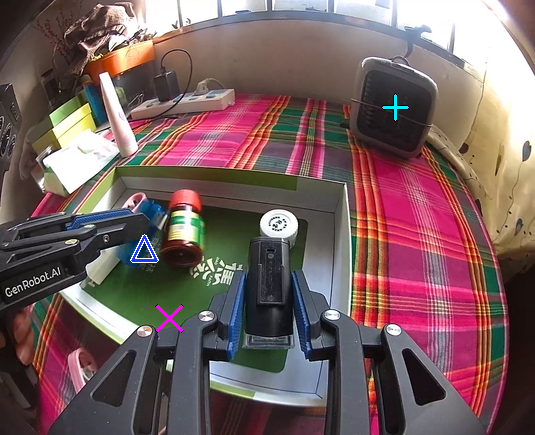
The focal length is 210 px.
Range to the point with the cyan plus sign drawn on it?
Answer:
About 19.4 cm.
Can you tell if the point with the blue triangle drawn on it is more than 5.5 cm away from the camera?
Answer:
Yes.
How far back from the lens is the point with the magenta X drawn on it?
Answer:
About 12.0 cm.
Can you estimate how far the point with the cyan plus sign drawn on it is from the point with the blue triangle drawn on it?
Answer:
About 31.4 cm.
